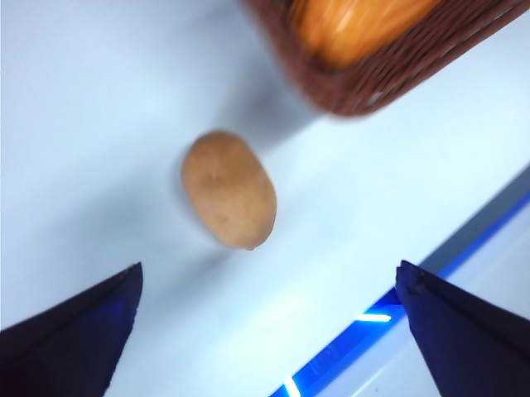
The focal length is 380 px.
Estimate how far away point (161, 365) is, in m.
0.090
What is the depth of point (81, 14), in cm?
33.3
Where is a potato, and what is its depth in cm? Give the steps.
Location: (228, 189)
Edge pixels: (195, 210), (264, 171)
Span in pixels = sqrt((264 - 195)^2 + (210 - 171)^2) = 79 px
Physical span ≈ 5.5 cm
Depth = focal length * physical span / span in pixels = 380 * 5.5 / 79 = 26.5 cm
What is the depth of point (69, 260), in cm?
28.6
